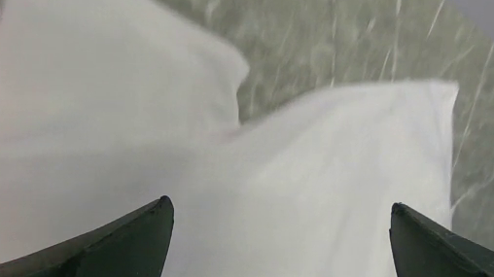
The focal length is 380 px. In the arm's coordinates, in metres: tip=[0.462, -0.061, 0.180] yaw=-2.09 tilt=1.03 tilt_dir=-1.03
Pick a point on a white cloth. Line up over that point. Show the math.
White cloth: at (278, 222)
Where the gripper would land: (145, 181)
Gap right in the image ≈ 0.122 m
Gap up in the image ≈ -0.043 m
Image right, in the arm's axes = (cos(yaw), sin(yaw)) = (cos(-2.09), sin(-2.09)) = (-0.496, -0.868)
Image up, in the arm's axes = (-sin(yaw), cos(yaw)) = (0.868, -0.496)
Move = gap right × image right + gap up × image up = 0.122 × (-0.496, -0.868) + (-0.043) × (0.868, -0.496) = (-0.098, -0.085) m
Goal = tip + move = (0.462, -0.061) + (-0.098, -0.085) = (0.364, -0.146) m
Length of the move = √((-0.098)² + (-0.085)²) = 0.130 m
Already lined up (within 0.02 m)? 0.130 ≥ 0.02, so no
